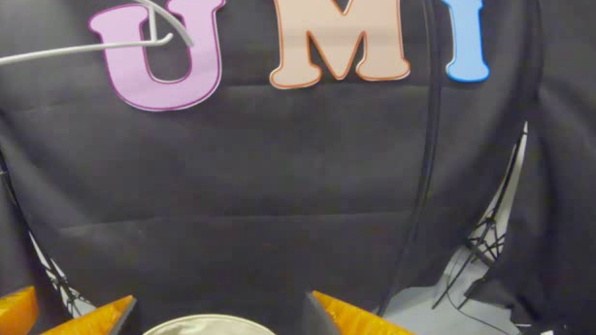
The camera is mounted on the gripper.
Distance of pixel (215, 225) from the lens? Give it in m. about 0.781m
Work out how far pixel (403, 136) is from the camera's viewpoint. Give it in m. about 0.778m
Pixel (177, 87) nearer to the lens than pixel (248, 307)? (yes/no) yes
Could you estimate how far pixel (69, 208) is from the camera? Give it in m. about 0.631m
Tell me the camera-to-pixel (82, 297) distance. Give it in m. about 0.748m
